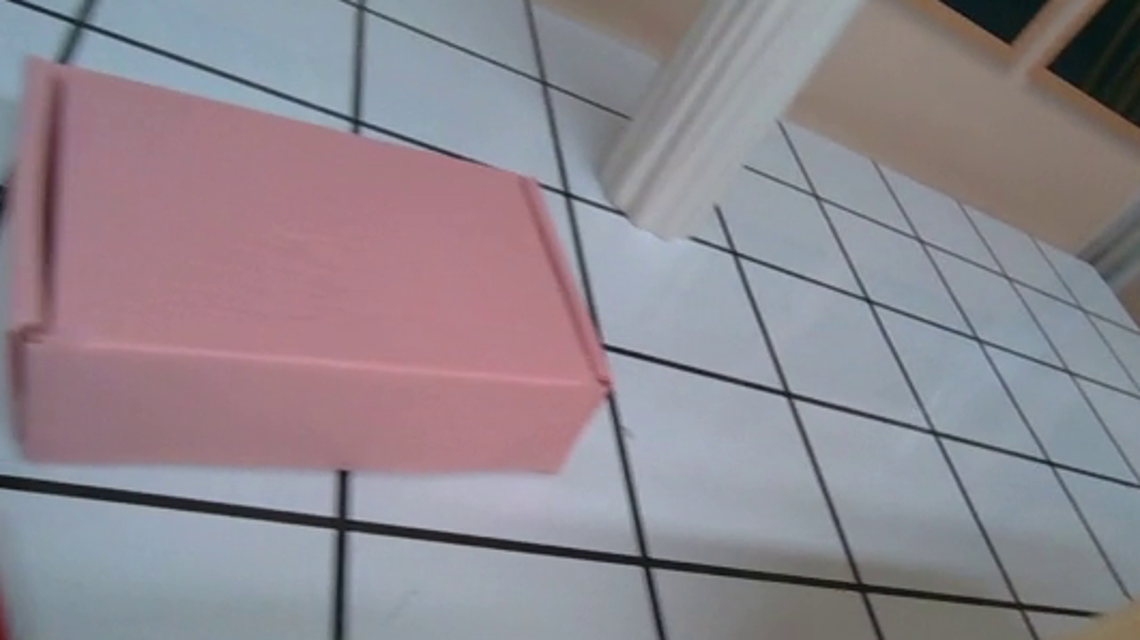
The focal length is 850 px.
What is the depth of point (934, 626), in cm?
34.2
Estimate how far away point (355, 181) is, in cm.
26.3
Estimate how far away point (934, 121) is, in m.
0.695
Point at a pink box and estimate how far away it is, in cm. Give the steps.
Location: (280, 297)
Edges: (11, 261), (572, 277)
Size in pixels = √((572 - 11)² + (277 - 261)²) = 561 px
True size ≈ 15.4 cm
Depth = focal length · true size / size in pixels = 850 · 15.4 / 561 = 23.3 cm
